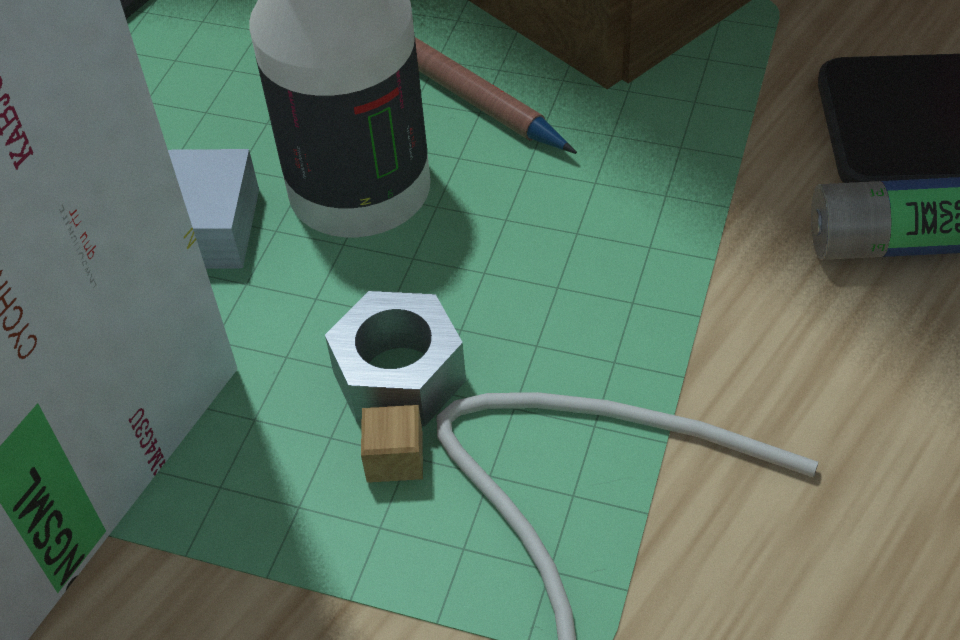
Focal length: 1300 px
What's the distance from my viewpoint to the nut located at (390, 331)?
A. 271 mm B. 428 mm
B. 428 mm
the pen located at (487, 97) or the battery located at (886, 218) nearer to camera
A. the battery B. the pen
A. the battery
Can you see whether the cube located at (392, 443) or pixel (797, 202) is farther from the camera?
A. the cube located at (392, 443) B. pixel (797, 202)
B. pixel (797, 202)
